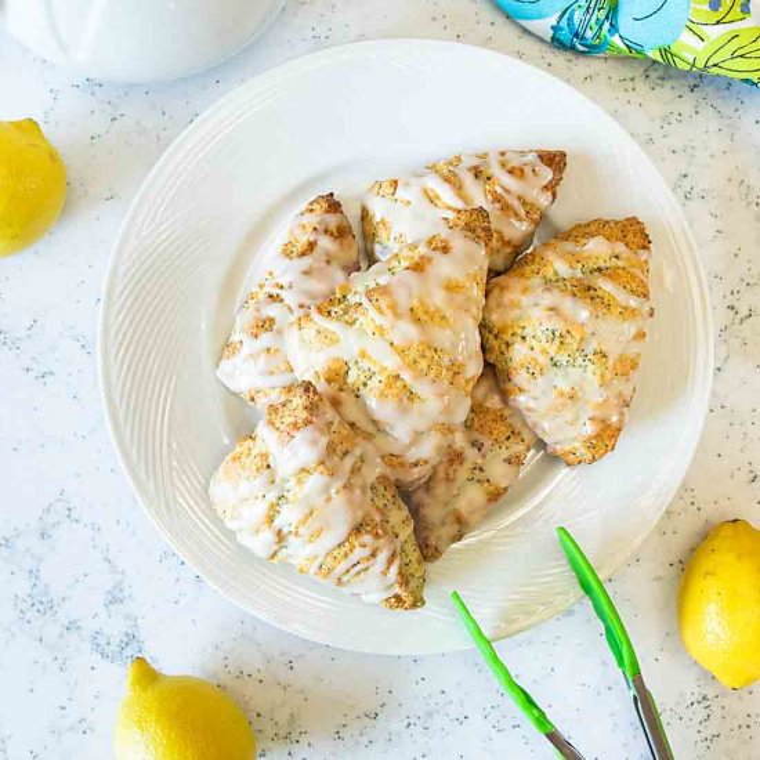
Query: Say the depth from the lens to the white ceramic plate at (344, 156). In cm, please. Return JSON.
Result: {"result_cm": 70}
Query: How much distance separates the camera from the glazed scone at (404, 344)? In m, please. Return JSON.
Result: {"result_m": 0.64}
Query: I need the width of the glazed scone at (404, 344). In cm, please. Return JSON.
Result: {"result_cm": 7}
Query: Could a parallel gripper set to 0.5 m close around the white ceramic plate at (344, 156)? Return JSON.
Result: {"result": true}
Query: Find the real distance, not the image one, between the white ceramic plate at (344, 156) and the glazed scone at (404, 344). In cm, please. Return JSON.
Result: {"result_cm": 10}
